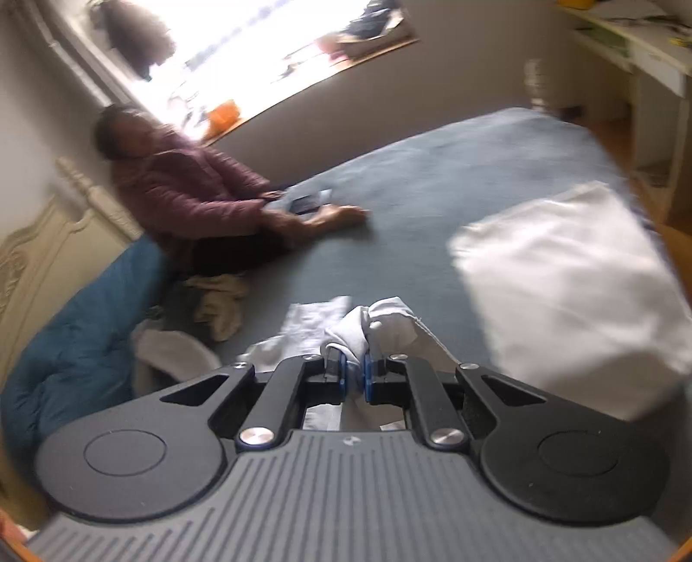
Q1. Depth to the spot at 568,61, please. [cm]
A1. 88.5

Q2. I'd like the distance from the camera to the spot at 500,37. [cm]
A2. 92.6

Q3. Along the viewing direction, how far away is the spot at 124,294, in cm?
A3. 100.7

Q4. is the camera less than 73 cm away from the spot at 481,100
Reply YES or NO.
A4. NO

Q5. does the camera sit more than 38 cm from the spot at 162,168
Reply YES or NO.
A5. YES

